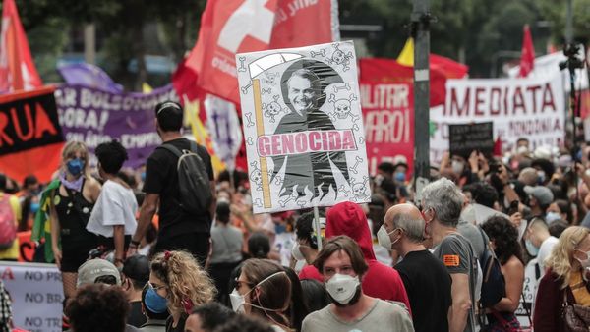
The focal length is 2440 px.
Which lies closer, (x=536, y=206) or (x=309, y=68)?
(x=309, y=68)

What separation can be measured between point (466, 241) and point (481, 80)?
92.8 feet

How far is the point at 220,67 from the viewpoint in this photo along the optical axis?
22261 mm

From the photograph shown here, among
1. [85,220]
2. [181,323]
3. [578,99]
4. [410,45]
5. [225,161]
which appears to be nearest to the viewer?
[181,323]

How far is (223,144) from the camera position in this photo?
1416 inches

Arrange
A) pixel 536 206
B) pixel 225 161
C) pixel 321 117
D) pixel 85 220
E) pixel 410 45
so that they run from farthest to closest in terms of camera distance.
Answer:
pixel 410 45, pixel 225 161, pixel 536 206, pixel 85 220, pixel 321 117

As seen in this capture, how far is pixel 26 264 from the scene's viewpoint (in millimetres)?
21339

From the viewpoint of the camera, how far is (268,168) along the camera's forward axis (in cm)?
1416

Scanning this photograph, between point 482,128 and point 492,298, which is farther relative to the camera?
point 482,128

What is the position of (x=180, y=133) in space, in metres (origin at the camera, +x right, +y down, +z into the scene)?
(-0.82, -0.24, 17.46)

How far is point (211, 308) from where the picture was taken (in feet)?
30.7

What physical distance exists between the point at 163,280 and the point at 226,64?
1027cm

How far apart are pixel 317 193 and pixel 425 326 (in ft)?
5.23

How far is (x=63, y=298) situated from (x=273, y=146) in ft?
21.5

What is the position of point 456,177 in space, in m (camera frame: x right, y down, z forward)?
(1.71, 0.12, 25.86)

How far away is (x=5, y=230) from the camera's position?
21.9 m

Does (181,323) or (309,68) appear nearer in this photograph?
(181,323)

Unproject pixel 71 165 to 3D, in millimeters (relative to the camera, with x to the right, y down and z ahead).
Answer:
(-1647, -4, 18002)

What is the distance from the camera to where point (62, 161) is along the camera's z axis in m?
18.2

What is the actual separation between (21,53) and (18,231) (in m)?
12.0

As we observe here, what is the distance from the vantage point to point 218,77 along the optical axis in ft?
72.9

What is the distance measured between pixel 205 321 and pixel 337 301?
1494mm

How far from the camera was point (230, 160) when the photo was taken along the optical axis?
118ft
